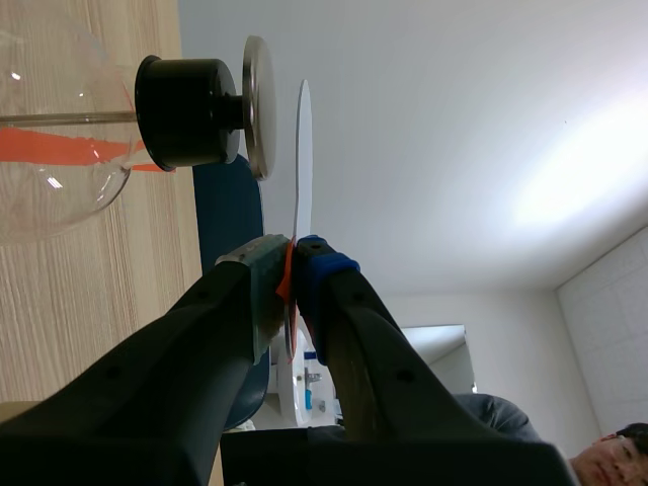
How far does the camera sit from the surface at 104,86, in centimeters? 12.9 cm
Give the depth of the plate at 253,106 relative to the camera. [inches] 4.7 in
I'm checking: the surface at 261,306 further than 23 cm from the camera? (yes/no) no
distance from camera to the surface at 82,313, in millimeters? 275 mm
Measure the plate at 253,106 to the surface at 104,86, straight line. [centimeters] 5.3 cm
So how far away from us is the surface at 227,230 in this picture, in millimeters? 595 mm
